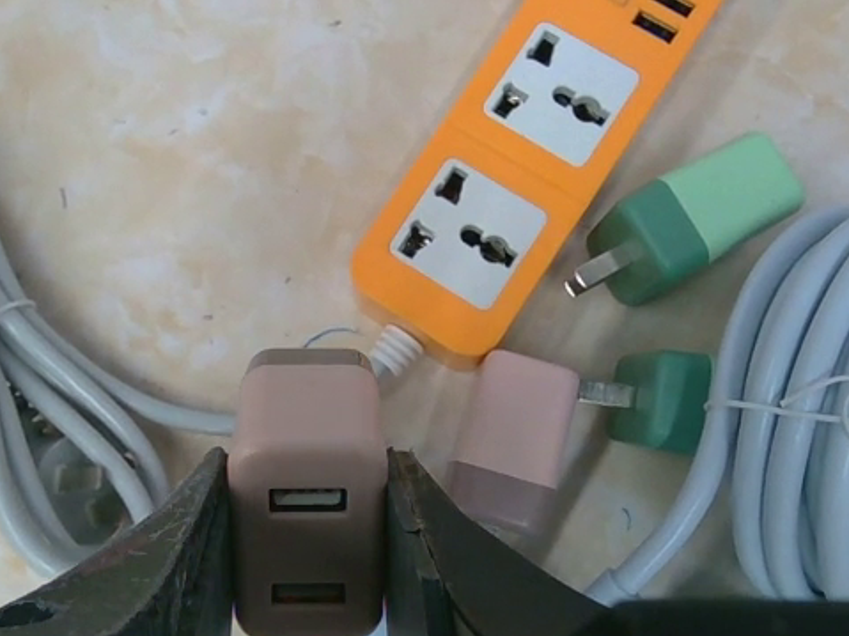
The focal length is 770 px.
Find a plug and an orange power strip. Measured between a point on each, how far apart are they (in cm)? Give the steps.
Plug: at (732, 192), depth ≈ 20.2 cm
Orange power strip: at (456, 252), depth ≈ 21.6 cm
Gap across the image ≈ 7.3 cm
Depth gap = 21.6 − 20.2 = 1.4 cm
Total distance = √(gap across the image² + depth gap²) = √(7.3² + 1.4²) = 7.4 cm
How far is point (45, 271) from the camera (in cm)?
25.8
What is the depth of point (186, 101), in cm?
26.2
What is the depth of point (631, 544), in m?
0.231
